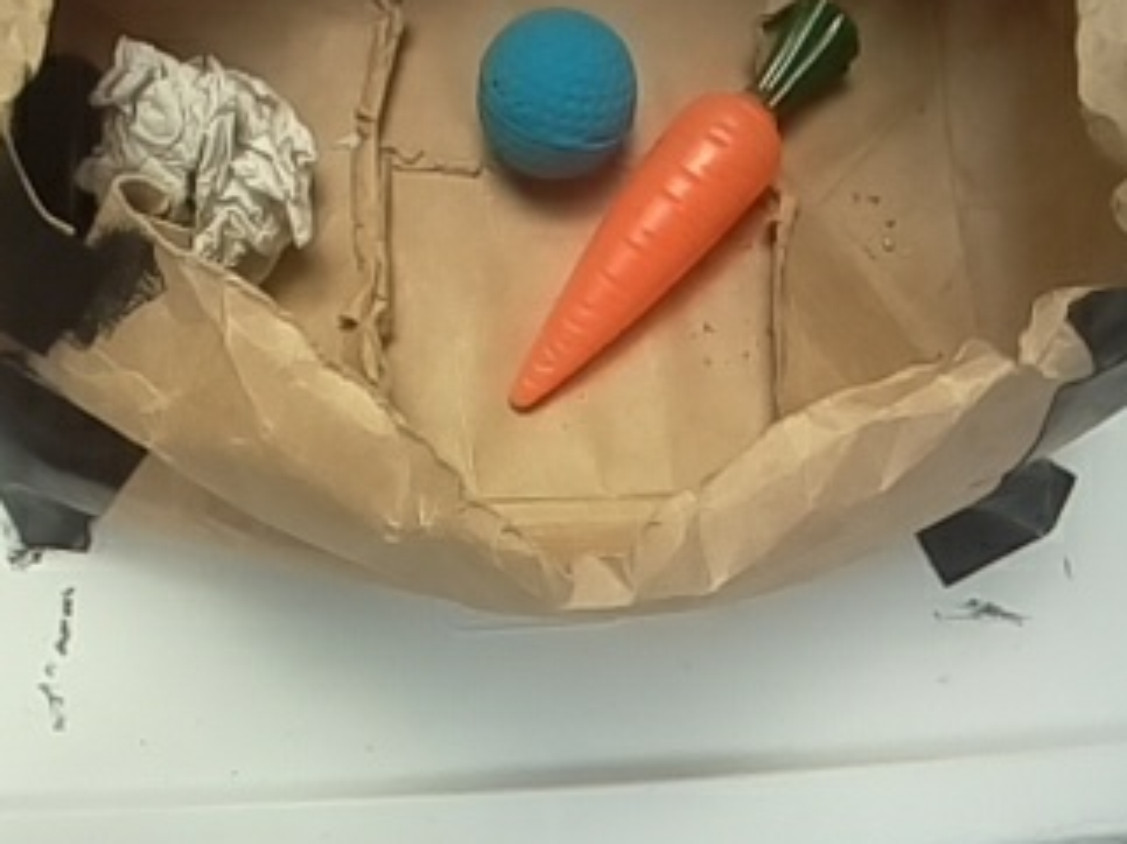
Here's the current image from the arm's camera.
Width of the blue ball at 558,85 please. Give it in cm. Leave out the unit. 3.7
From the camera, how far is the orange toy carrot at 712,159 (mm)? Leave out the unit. 279
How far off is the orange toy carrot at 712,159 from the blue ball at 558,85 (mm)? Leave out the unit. 42
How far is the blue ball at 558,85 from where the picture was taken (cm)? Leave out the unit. 27.2
